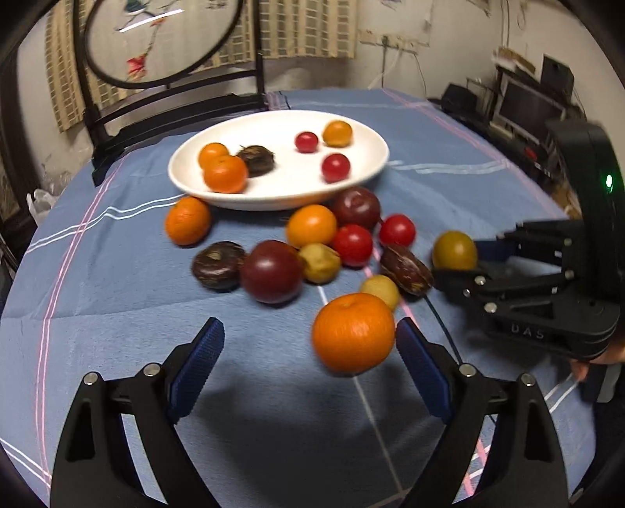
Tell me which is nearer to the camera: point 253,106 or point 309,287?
point 309,287

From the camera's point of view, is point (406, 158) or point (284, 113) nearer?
point (406, 158)

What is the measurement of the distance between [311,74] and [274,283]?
1148mm

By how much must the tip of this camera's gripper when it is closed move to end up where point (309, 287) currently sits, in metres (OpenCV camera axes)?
(0.000, -0.013, 0.038)

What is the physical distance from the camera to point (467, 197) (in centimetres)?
24.3

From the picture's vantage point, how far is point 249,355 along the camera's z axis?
13.5cm

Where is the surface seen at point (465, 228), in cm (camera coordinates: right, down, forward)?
(15.6, -2.9, 20.2)

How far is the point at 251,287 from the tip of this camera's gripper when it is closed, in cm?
4.0

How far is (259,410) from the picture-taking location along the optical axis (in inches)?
4.45

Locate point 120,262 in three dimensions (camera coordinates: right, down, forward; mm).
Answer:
(-182, 5, 178)

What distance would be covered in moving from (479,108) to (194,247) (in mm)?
1451

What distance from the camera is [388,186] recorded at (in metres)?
0.25

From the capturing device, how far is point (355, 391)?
12.0 cm

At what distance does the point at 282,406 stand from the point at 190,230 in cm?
15.0

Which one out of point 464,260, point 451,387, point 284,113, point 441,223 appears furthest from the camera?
point 284,113

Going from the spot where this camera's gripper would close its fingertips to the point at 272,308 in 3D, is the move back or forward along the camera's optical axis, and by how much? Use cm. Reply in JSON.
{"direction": "forward", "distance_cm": 2.7}

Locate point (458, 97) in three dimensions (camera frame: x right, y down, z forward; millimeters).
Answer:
(745, -797, 826)

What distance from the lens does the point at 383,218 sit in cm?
21.4

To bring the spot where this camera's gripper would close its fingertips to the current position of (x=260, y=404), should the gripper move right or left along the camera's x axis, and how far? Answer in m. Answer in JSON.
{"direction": "left", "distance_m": 0.027}

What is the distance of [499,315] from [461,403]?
0.06 metres

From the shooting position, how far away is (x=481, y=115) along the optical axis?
844 millimetres

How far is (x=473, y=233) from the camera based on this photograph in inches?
7.76

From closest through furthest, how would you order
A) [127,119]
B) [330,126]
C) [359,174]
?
[359,174] → [330,126] → [127,119]

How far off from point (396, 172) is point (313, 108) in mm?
294

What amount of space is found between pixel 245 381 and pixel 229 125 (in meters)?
0.34

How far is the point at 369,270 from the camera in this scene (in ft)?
0.58

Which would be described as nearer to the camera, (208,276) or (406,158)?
(208,276)
